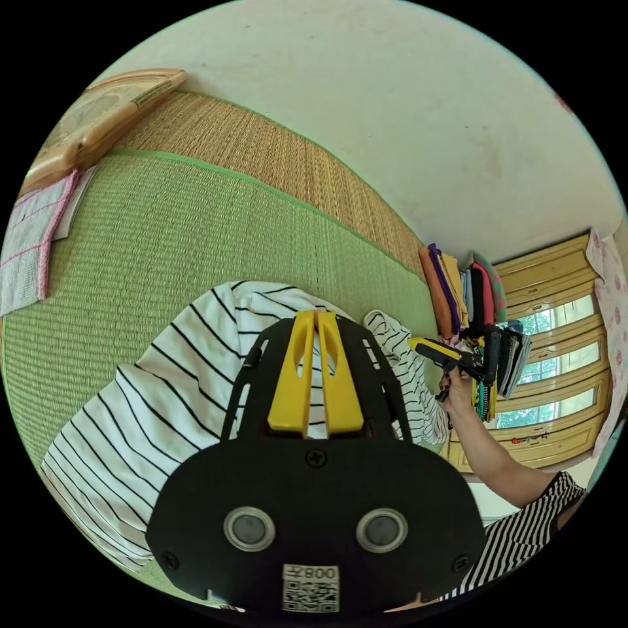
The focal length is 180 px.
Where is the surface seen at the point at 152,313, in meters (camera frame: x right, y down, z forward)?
(-0.195, -0.007, 0.168)

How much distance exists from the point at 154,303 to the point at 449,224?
57.22 inches

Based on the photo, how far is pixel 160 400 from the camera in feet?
0.473

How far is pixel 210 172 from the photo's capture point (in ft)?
0.769

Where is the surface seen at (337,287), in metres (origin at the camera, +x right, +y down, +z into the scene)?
(0.048, -0.070, 0.395)

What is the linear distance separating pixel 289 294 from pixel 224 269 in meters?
0.109

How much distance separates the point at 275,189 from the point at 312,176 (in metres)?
0.174

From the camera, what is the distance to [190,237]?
0.211 m

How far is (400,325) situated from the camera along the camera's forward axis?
0.562 m

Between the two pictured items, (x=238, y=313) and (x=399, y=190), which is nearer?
(x=238, y=313)

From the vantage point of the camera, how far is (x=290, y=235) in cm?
33.4

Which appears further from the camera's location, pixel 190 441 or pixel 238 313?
pixel 238 313

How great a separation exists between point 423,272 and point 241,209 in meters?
1.041

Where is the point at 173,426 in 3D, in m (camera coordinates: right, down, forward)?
(-0.152, 0.114, 0.141)

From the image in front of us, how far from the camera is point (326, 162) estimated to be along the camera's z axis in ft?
1.602

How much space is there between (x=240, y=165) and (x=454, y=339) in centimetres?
138.5

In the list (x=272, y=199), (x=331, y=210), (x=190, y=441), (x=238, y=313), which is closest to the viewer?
(x=190, y=441)

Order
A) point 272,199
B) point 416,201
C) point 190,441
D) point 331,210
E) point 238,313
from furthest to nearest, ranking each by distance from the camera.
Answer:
point 416,201 > point 331,210 > point 272,199 > point 238,313 > point 190,441

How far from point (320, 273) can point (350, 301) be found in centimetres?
10.0

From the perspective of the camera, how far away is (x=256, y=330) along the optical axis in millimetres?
243

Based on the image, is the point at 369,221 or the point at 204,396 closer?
the point at 204,396

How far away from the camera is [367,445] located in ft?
0.165

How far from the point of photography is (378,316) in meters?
0.475
